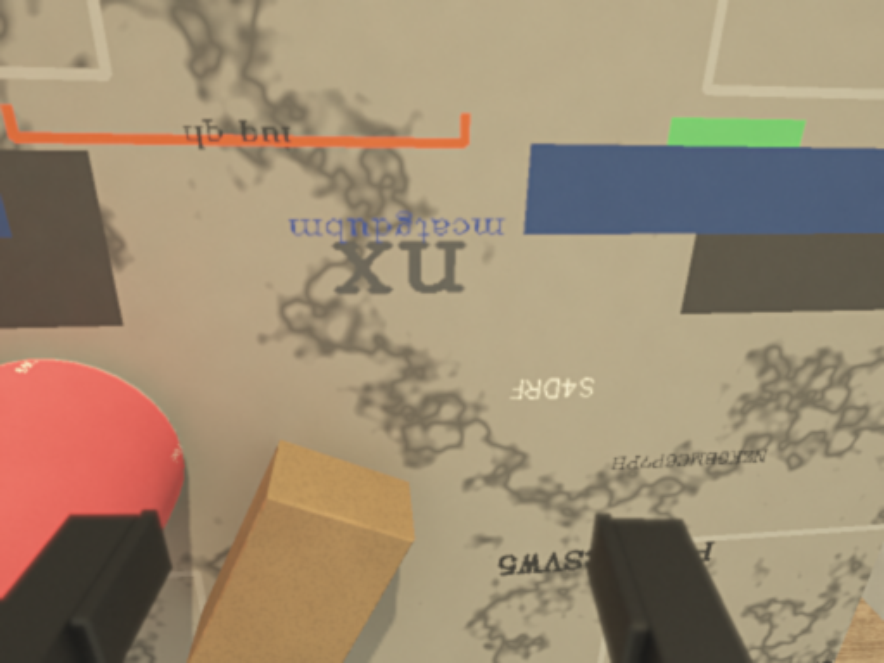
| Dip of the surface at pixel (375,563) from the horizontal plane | 0 degrees |
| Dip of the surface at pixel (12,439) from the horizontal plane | 90 degrees |
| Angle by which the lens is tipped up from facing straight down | 24 degrees |
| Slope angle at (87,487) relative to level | 90 degrees |
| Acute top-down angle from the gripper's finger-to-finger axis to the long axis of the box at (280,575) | 64 degrees |
